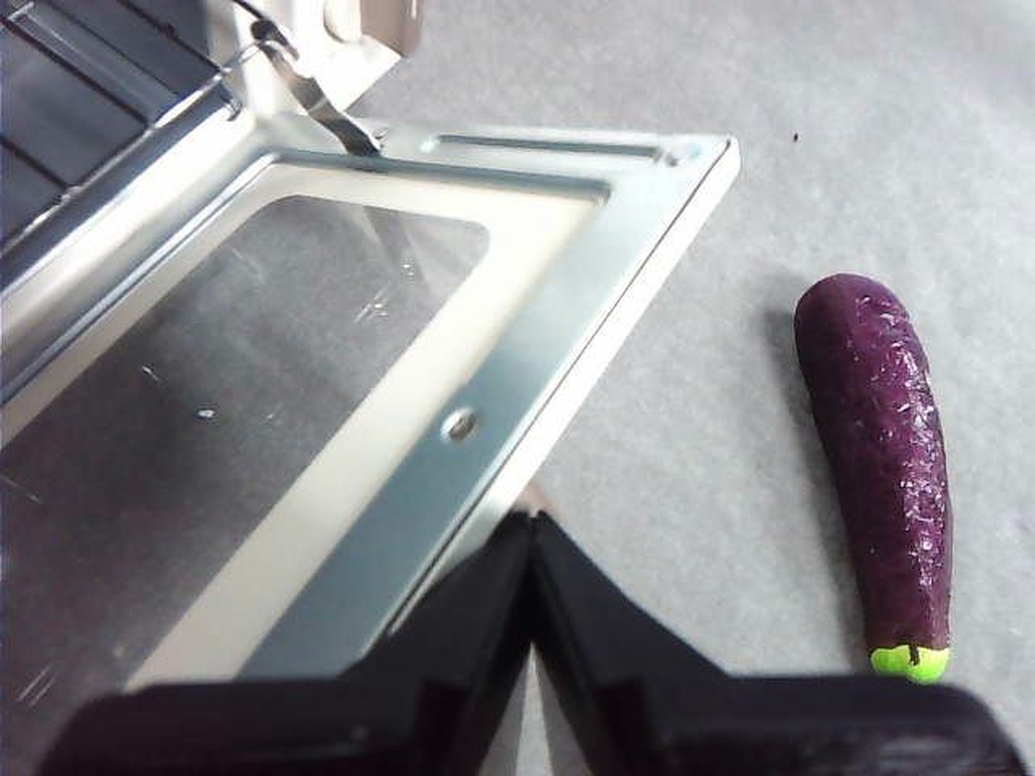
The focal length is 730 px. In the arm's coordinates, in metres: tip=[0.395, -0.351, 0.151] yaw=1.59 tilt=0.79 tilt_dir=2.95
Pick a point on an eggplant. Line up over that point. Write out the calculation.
Eggplant: pixel (861, 354)
Spot straight below the gripper: (455, 635)
Error right in the image ≈ 0.147 m
Error up in the image ≈ 0.100 m
Image right, in the arm's axes = (cos(yaw), sin(yaw)) = (cos(1.59), sin(1.59)) = (-0.019, 1.000)
Image up, in the arm's axes = (-sin(yaw), cos(yaw)) = (-1.000, -0.019)
Move = error right * image right + error up * image up = 0.147 * (-0.019, 1.000) + 0.100 * (-1.000, -0.019) = (-0.103, 0.145) m
New position = tip + move = (0.395, -0.351) + (-0.103, 0.145) = (0.292, -0.206) m
Length of the move = sqrt((-0.103)^2 + 0.145^2) = 0.178 m
Lined up before the move (within 0.02 m)? 0.178 >= 0.02, so no
